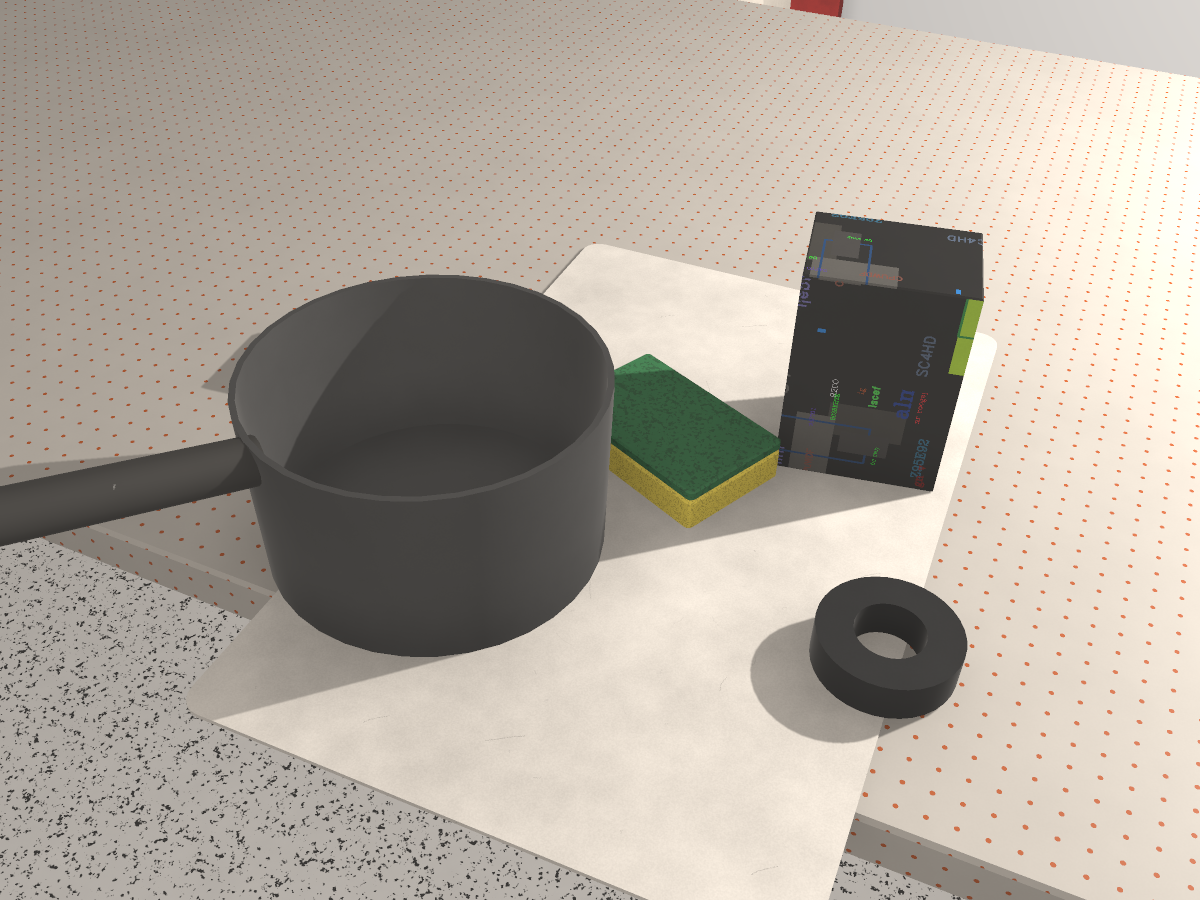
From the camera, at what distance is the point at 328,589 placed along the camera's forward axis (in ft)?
1.65

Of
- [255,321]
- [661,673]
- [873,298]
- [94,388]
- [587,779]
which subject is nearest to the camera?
[587,779]

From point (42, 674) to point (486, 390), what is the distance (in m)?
1.15

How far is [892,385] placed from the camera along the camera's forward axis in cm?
57.8

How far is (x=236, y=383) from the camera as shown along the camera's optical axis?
516 millimetres

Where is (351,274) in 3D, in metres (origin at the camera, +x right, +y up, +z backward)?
(-0.163, 0.115, -0.772)

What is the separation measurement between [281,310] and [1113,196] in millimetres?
611

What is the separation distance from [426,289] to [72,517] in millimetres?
213

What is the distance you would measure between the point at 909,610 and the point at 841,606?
30mm

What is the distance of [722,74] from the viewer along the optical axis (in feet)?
3.43

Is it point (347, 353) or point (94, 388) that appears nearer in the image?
point (347, 353)

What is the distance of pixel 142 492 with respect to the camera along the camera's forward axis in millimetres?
457

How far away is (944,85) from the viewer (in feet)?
3.40

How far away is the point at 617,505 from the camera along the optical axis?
0.60m

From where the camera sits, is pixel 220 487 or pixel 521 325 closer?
pixel 220 487

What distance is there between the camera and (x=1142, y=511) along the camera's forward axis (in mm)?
608

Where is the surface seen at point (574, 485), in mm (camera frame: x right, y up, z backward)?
(-11, -15, -499)
